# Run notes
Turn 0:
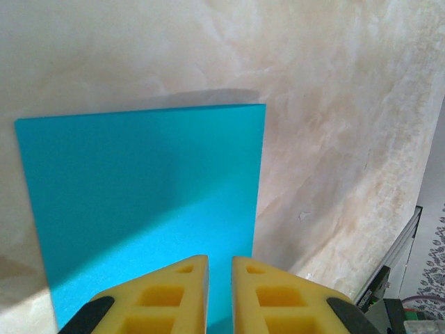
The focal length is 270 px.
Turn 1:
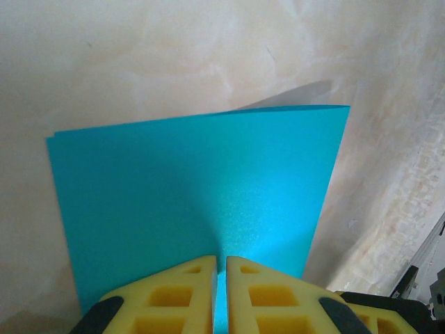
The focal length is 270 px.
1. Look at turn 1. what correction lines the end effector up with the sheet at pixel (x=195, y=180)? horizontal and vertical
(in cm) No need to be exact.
left: 1, then up: 4
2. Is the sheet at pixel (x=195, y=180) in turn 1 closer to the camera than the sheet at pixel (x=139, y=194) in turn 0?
Yes
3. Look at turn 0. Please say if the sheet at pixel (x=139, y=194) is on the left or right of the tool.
left
